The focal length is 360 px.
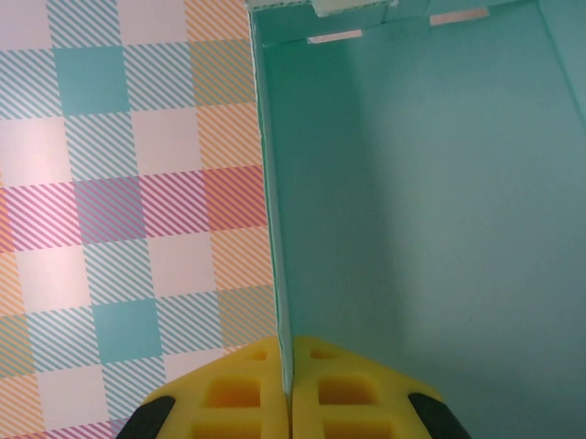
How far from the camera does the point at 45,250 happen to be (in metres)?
0.493

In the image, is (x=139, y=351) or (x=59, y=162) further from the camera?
(x=139, y=351)

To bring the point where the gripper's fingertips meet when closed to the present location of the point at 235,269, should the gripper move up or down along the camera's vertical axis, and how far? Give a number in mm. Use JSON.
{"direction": "down", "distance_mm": 36}

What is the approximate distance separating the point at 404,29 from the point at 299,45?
1.41 inches

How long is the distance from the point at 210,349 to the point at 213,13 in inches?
18.84

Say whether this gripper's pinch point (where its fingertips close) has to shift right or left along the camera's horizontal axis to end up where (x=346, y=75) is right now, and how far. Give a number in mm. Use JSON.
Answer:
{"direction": "right", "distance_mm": 18}

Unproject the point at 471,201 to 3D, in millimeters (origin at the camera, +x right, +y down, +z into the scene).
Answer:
(56, -6, 109)

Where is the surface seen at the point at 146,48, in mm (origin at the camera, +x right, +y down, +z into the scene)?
(-193, -234, 485)

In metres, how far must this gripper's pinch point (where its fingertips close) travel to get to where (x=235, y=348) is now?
0.474

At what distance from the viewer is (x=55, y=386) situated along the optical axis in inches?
20.09

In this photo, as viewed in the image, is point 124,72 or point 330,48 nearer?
point 330,48

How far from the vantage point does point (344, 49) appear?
0.118 m

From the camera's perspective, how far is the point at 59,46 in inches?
18.64

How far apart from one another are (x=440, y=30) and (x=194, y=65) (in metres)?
0.441

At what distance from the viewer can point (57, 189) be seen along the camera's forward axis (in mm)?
488

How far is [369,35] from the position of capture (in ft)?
0.393

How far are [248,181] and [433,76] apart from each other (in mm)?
411

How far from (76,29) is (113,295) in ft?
1.198

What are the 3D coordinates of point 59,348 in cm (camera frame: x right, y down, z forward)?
(-32.4, 18.3, 50.6)

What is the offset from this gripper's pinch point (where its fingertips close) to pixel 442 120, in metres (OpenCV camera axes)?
(0.048, -0.067, 0.021)

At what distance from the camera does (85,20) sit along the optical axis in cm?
47.4

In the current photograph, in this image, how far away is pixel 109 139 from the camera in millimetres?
490

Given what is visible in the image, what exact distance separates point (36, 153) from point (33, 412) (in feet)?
1.211

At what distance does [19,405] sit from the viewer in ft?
1.665

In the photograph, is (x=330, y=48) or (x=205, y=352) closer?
(x=330, y=48)
